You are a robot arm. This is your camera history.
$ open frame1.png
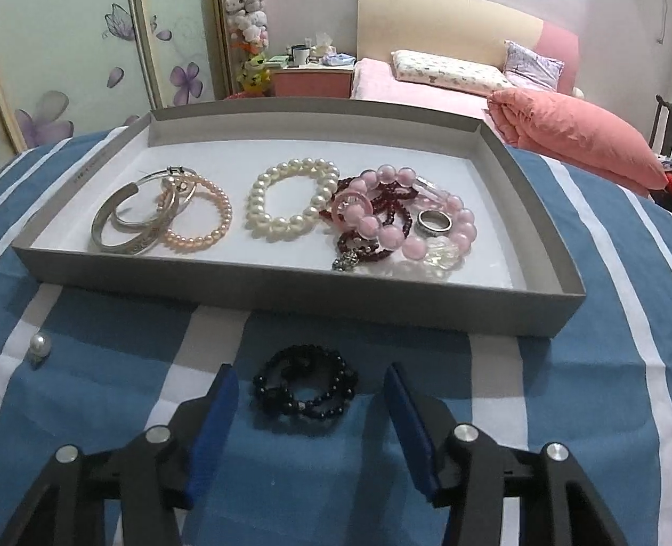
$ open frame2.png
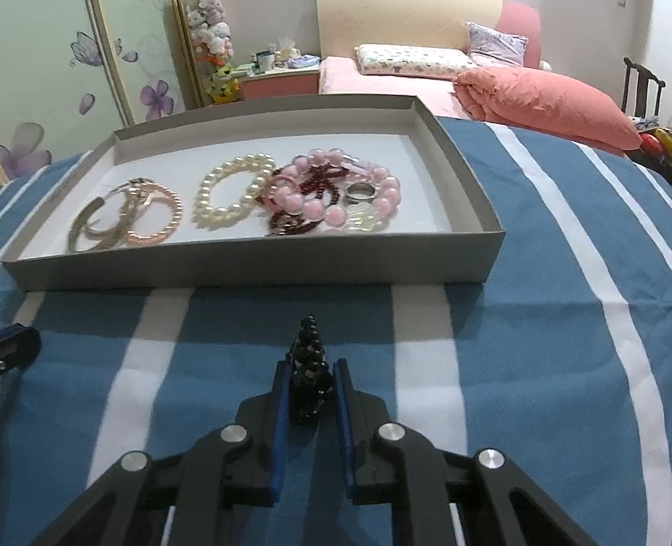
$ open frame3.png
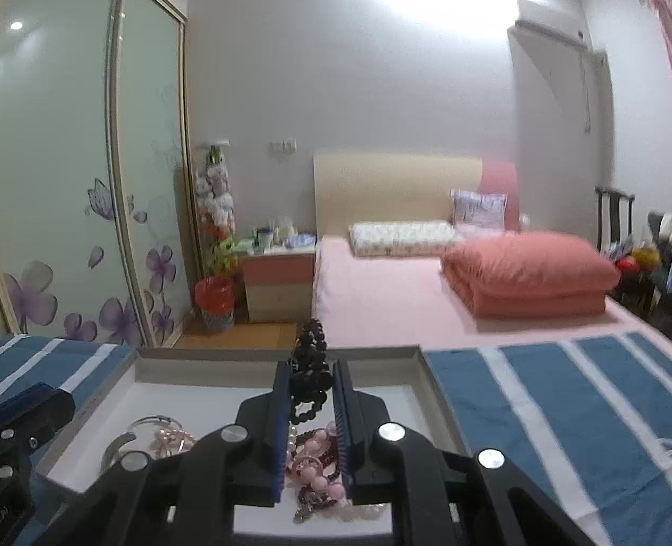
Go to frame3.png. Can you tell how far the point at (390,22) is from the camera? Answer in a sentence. I'd say 70.3 in.
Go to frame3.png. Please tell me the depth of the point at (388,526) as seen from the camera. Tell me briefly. About 6.4 in.
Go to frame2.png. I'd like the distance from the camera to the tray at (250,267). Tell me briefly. Looks like 5.8 in.
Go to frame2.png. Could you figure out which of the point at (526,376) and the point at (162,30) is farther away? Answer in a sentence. The point at (162,30) is further away.
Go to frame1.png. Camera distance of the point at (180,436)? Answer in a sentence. It's roughly 2.7 in from the lens.
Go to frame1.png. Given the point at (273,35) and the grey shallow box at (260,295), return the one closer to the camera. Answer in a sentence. The grey shallow box at (260,295) is nearer the lens.
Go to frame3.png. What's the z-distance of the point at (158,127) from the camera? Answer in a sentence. I'd say 62.9 in.
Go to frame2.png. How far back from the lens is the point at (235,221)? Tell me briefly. Approximately 7.7 in.
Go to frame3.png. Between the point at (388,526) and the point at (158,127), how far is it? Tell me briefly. Straight line: 81.6 in.
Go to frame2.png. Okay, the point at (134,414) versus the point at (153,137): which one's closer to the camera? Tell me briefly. The point at (134,414), it seems.
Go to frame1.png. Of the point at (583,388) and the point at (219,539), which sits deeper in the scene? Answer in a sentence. The point at (583,388) is further away.
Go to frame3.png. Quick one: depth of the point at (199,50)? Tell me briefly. About 70.6 in.
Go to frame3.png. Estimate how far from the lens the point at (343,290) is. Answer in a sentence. The camera is 53.7 in from the point at (343,290).
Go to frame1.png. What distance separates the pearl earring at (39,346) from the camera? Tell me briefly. Maybe 4.6 in.
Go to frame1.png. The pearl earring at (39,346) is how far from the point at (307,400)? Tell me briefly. About 5.7 in apart.
